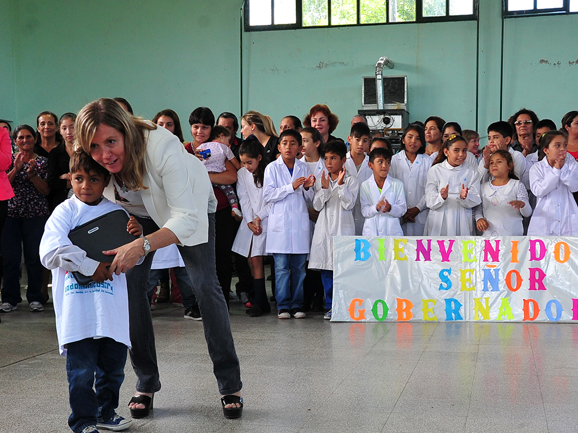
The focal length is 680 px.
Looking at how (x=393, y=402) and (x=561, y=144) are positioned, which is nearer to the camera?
(x=393, y=402)

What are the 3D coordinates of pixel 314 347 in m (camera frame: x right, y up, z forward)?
(0.16, -0.83, 4.31)

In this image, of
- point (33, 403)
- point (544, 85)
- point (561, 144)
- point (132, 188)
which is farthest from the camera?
point (544, 85)

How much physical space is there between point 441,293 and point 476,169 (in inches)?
48.6

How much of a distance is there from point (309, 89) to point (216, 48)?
1.79 meters

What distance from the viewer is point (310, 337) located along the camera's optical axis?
4.67 metres

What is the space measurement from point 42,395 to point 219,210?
2956mm

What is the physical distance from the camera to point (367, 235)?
5.59 meters

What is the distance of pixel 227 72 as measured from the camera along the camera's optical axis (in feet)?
39.1

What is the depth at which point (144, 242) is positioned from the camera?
2503 mm

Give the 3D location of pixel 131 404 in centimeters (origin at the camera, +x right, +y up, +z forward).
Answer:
(-67, -80, 291)

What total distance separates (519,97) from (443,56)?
1.38 meters

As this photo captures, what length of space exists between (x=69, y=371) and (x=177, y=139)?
98cm

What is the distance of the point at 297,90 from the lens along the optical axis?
11683 mm

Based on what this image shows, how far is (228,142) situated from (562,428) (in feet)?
13.6

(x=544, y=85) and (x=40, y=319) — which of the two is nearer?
(x=40, y=319)

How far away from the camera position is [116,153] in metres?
2.51

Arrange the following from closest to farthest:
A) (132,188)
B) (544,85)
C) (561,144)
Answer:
(132,188) → (561,144) → (544,85)

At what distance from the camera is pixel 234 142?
22.0ft

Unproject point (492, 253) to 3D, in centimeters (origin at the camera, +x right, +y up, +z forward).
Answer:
(158, -28, 528)

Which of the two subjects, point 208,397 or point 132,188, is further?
point 208,397

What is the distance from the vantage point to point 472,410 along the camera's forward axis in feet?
9.52

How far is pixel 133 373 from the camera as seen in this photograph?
12.1 ft
